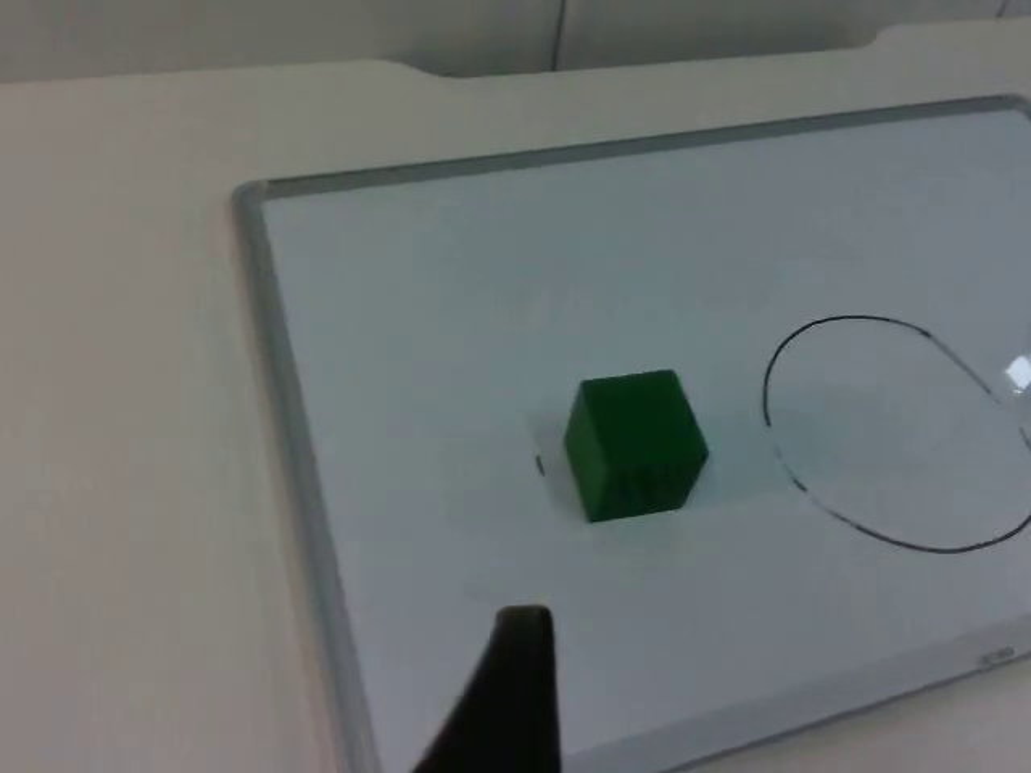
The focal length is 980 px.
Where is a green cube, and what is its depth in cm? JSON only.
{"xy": [637, 446], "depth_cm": 43.6}
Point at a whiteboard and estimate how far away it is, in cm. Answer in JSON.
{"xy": [421, 290], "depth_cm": 55.4}
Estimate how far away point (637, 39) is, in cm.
76.3
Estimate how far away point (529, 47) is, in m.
0.741
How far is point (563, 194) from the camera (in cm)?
62.0
